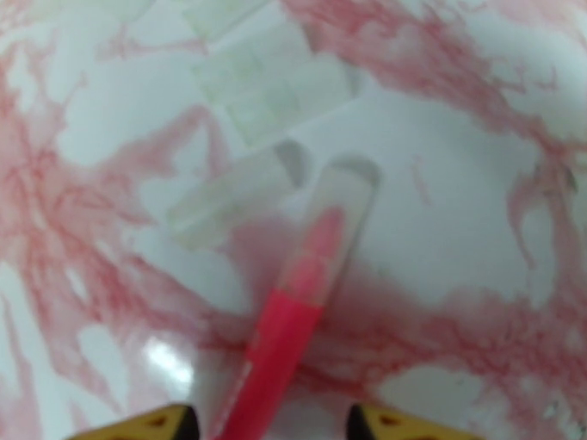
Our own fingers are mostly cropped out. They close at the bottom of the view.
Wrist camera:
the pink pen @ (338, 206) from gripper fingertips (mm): 65
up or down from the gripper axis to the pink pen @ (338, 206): up
